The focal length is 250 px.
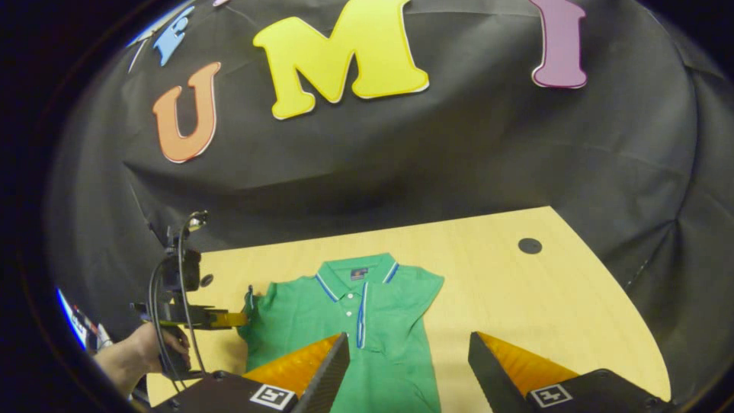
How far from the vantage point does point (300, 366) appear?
9.6 cm

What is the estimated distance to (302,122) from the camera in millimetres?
509

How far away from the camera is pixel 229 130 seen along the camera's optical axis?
1.745 feet

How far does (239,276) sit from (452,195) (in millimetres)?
592

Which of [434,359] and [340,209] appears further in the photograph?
[340,209]

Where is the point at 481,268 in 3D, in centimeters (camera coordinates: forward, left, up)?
(42.5, -22.1, -13.6)

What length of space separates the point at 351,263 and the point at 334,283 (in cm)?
6.9

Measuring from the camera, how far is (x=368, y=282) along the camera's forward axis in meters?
0.453

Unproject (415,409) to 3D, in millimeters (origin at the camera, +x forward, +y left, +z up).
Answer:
(211, -50, -303)

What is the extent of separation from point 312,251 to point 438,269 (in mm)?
313

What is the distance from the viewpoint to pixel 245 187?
0.626 meters

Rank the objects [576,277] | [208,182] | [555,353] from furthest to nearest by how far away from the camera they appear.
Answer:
[208,182], [576,277], [555,353]

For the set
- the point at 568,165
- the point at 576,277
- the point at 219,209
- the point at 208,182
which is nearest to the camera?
the point at 576,277

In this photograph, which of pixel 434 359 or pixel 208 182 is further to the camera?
pixel 208 182

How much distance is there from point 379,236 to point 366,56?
46.7 cm

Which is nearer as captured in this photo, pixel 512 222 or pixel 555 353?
pixel 555 353

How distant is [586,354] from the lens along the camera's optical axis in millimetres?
186

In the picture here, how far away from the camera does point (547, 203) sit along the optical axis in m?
0.534

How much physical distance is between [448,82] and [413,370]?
572 millimetres

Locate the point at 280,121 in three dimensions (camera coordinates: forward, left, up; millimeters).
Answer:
(512, 206, 224)

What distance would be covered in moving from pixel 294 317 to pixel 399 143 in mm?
451

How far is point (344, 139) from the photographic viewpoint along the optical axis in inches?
20.47

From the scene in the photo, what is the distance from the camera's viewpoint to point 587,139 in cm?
39.4
